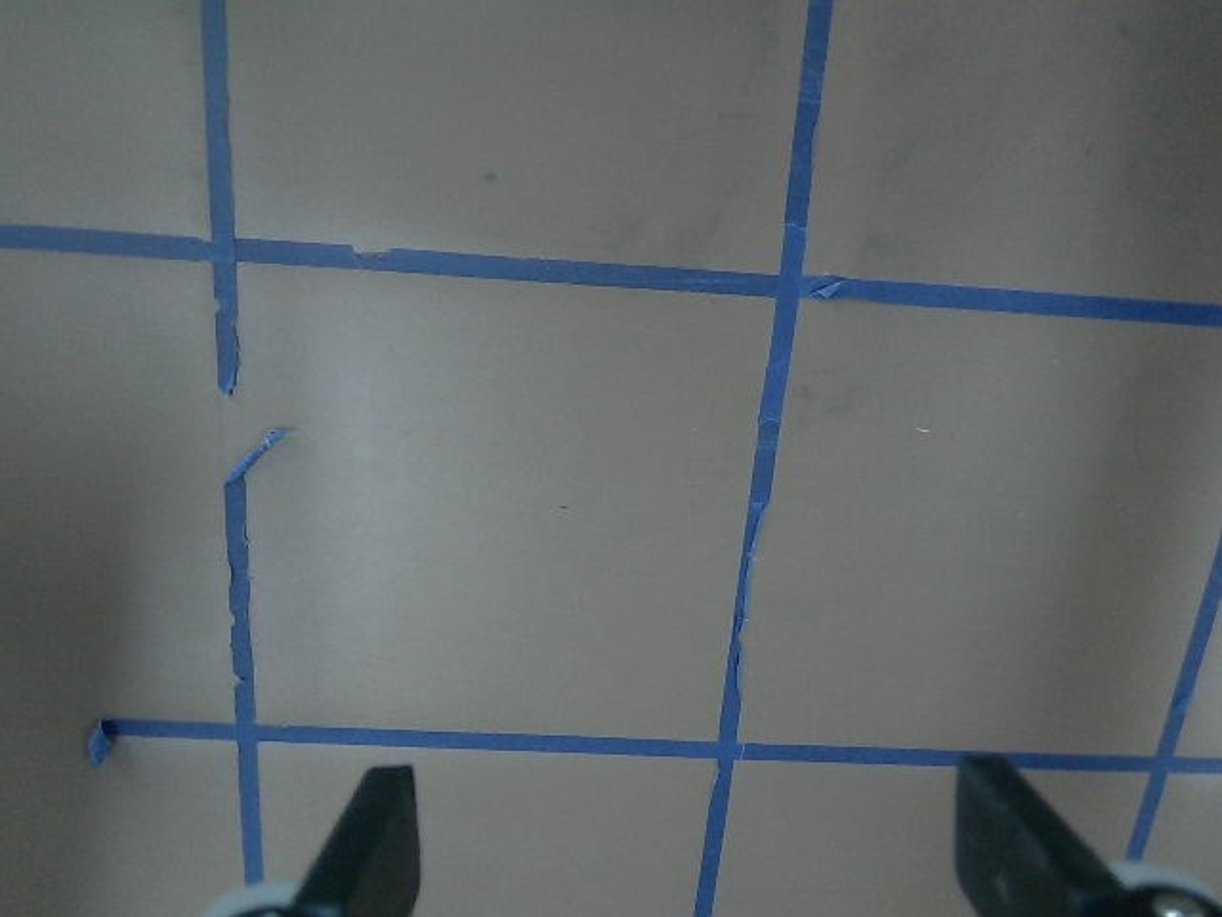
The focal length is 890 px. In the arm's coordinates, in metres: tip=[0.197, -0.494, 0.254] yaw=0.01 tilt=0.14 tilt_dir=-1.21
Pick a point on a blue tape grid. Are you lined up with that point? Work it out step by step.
Blue tape grid: pixel (222, 249)
Spot straight below the gripper: (617, 459)
Gap right in the image: about -0.167 m
Gap up in the image: about 0.099 m
Image right, in the arm's axes = (cos(yaw), sin(yaw)) = (cos(0.01), sin(0.01)) = (1.000, 0.010)
Image up, in the arm's axes = (-sin(yaw), cos(yaw)) = (-0.010, 1.000)
Move = gap right * image right + gap up * image up = -0.167 * (1.000, 0.010) + 0.099 * (-0.010, 1.000) = (-0.168, 0.097) m
New position = tip + move = (0.197, -0.494) + (-0.168, 0.097) = (0.029, -0.397) m
Length of the move = sqrt((-0.168)^2 + 0.097^2) = 0.194 m
Lined up (within 0.02 m)? 0.194 >= 0.02, so no
